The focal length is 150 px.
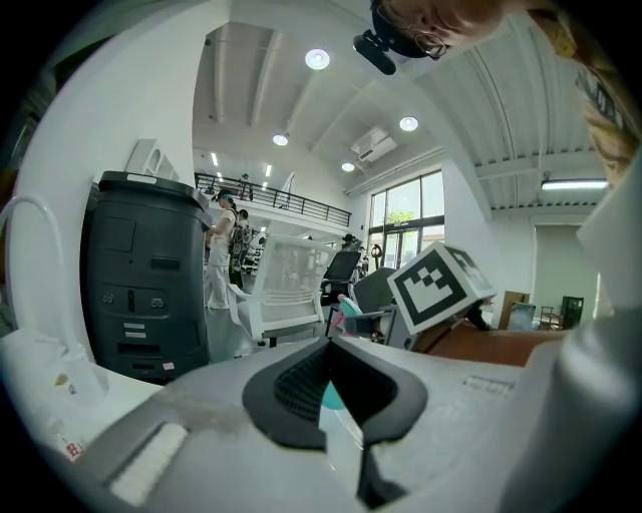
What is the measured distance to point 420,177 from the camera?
13.440ft

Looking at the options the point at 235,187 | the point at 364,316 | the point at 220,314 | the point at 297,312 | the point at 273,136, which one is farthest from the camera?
the point at 235,187

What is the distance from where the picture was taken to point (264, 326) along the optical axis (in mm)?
661

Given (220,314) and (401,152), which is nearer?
(220,314)

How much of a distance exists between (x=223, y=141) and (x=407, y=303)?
665.6 cm

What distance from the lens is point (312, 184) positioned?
19.103 ft

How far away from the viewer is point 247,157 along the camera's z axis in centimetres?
455.4

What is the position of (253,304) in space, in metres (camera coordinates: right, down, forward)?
(-0.331, 0.222, 0.670)

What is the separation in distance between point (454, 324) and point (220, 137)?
6768 mm

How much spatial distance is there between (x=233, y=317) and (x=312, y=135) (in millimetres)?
6032

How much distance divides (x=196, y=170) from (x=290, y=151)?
11.945 feet

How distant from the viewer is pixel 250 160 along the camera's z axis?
15.263ft

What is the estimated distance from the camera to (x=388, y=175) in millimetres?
4737

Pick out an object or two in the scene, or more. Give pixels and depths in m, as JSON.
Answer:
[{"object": "bottle", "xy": [348, 307], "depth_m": 0.257}]

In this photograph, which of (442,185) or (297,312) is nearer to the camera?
(297,312)

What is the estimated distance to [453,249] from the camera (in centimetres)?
11.5

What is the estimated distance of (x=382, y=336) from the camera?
0.164 m

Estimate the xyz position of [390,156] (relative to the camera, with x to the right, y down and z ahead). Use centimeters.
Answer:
(231.8, -345.7, 433.2)
